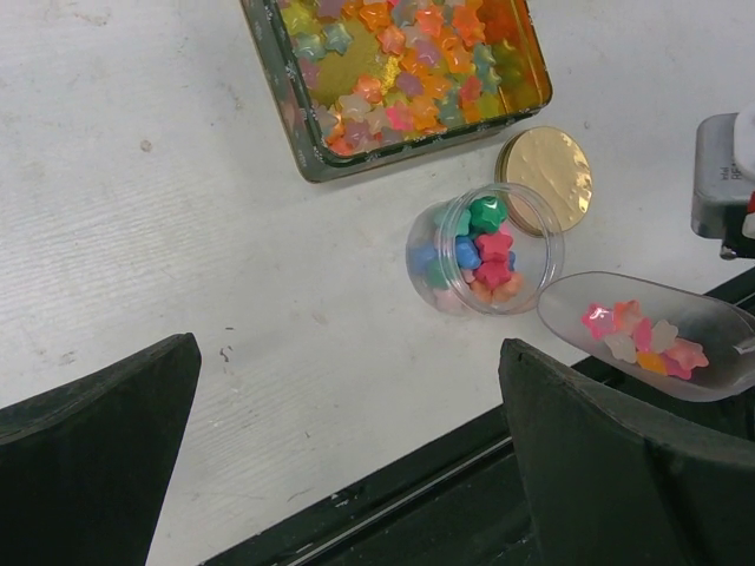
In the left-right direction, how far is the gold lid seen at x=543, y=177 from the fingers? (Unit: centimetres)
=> right by 13.7 cm
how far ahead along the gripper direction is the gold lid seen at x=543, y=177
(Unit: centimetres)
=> 23.0 cm
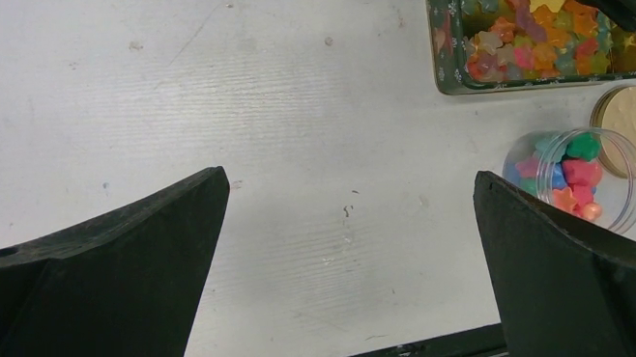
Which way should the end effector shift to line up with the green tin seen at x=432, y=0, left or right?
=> right
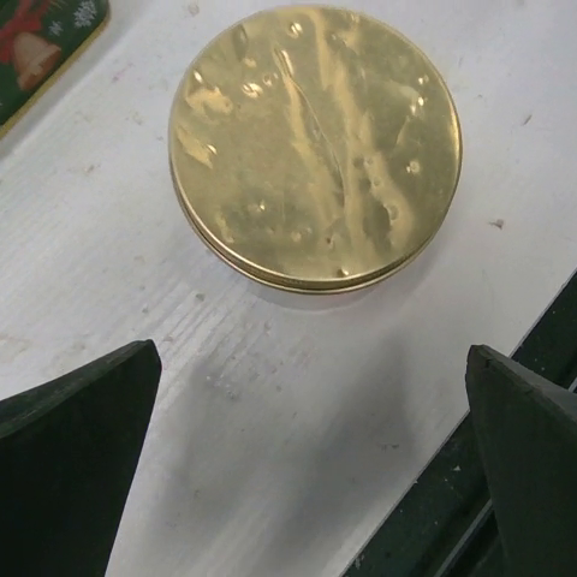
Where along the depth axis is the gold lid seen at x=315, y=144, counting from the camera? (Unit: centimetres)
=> 14.2 cm
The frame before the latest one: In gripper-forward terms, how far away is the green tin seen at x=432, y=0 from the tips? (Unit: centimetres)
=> 20.5 cm
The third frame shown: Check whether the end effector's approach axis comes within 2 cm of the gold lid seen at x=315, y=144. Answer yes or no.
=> no
